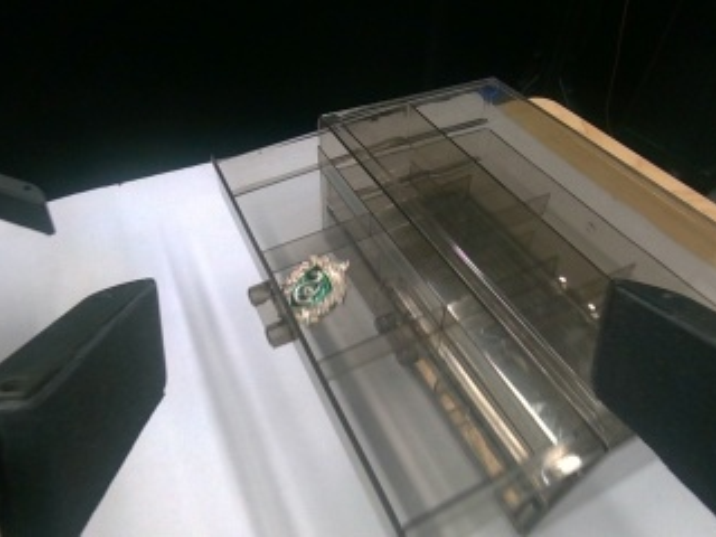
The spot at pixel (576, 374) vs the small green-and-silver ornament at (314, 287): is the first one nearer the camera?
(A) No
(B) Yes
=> B
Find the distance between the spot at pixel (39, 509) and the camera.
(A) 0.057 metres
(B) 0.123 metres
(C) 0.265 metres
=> A
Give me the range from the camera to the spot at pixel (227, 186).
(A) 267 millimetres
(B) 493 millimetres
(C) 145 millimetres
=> A
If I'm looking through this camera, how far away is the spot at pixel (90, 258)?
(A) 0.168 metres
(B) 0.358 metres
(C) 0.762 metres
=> B
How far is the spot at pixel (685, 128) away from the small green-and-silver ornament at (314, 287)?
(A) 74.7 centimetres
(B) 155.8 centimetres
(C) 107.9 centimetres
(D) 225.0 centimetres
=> B
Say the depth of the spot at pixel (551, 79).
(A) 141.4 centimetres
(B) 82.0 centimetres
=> A
